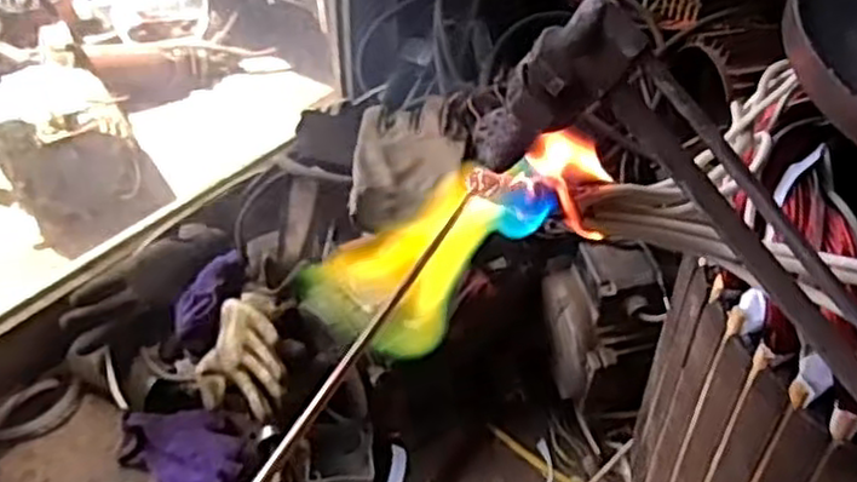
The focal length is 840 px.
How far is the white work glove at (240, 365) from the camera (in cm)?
93.3
